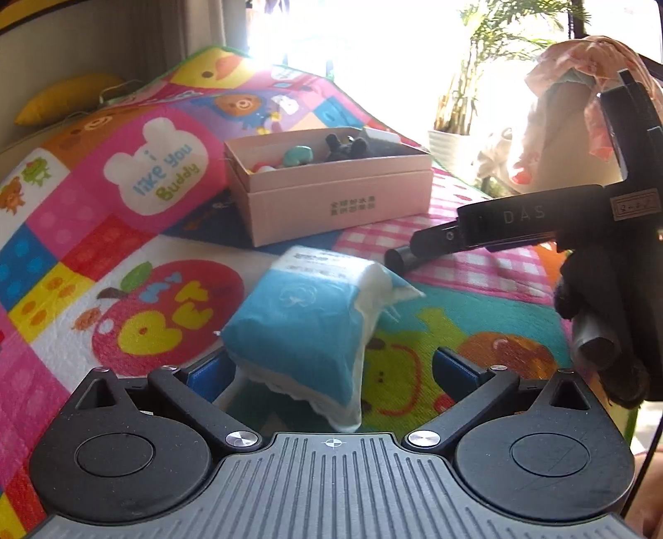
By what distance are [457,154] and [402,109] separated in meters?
0.936

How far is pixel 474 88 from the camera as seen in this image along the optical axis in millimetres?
1359

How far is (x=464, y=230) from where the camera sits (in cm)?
14.6

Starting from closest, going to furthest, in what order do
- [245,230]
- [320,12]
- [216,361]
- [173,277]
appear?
[216,361]
[173,277]
[245,230]
[320,12]

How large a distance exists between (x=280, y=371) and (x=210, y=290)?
133mm

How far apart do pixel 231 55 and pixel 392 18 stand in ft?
6.473

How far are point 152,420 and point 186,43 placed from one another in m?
0.829

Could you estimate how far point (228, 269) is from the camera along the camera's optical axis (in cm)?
25.3

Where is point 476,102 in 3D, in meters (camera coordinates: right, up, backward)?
(0.775, 0.930, -1.360)

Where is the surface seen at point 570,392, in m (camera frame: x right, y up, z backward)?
(0.076, -0.037, -0.072)

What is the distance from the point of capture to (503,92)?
129.1cm

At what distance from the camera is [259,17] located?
1112 mm

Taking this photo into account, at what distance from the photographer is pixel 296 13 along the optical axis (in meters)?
2.201

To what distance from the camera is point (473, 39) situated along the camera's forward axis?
1.183m

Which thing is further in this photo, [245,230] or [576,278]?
[245,230]

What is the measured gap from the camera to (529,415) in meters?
0.061

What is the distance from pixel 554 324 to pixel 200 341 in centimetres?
25.2

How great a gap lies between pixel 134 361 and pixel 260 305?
0.359 feet

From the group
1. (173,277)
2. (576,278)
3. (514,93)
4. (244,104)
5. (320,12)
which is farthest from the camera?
(320,12)

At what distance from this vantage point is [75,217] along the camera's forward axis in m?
0.292

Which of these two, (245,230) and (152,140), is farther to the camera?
(152,140)

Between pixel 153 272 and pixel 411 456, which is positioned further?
pixel 153 272

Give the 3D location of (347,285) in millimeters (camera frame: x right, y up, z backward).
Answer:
(6, -5, -141)
